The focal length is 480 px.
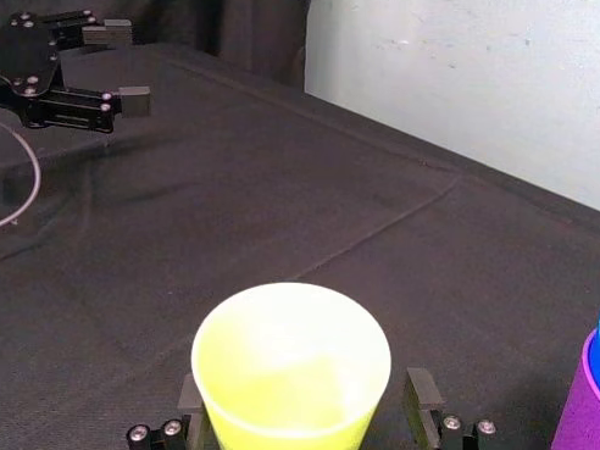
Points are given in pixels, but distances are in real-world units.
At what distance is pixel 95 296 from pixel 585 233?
1.119ft

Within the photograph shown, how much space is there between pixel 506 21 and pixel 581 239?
1.339ft

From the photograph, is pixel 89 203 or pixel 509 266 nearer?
pixel 509 266

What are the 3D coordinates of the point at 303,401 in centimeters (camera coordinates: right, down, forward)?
(0.1, 7.2, 19.4)

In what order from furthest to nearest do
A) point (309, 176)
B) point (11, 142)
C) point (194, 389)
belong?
1. point (11, 142)
2. point (309, 176)
3. point (194, 389)

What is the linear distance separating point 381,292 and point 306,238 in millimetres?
71

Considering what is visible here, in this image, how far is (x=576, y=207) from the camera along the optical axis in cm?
38.4

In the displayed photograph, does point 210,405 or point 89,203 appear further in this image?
point 89,203

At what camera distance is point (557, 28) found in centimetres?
59.9

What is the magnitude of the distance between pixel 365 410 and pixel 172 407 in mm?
125

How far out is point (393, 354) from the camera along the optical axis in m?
0.26

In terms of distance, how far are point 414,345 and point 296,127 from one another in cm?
30.0

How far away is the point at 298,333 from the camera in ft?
0.60

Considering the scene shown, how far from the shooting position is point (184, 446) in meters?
0.14

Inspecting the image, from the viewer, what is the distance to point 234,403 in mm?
178

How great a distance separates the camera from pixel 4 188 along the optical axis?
1.271ft

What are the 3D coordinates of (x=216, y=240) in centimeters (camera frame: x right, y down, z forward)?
(-5.9, 1.1, 33.8)

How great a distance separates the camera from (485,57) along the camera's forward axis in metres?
0.68

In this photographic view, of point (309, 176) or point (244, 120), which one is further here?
point (244, 120)

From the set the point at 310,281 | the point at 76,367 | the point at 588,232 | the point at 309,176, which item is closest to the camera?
the point at 76,367

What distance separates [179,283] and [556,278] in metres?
0.24

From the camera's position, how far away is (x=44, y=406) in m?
0.22

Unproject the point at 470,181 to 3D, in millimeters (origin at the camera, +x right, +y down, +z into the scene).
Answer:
(144, -37, 416)
